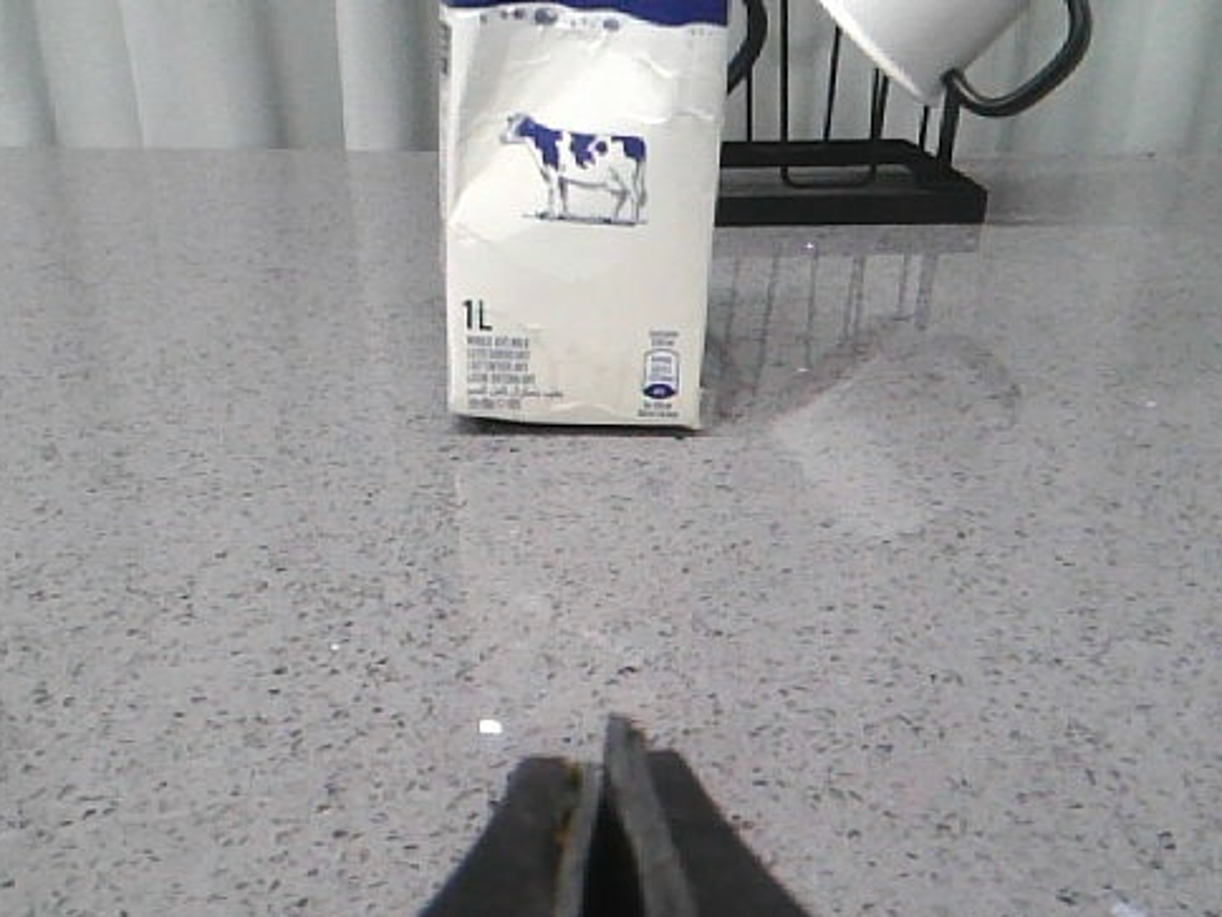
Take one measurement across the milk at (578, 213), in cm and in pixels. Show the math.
Actual span ≈ 7.2 cm
Endpoints: (443, 213), (713, 213)
Span in pixels = 713 − 443 = 270 px
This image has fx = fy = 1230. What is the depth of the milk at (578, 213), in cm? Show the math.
Depth = focal length × actual span ÷ span in pixels = 1230 × 7.2 ÷ 270 = 32.8 cm
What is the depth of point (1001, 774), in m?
0.227
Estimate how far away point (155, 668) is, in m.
0.257
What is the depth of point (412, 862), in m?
0.207
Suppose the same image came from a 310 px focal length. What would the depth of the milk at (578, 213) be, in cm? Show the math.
Depth = focal length × actual span ÷ span in pixels = 310 × 7.2 ÷ 270 = 8.3 cm
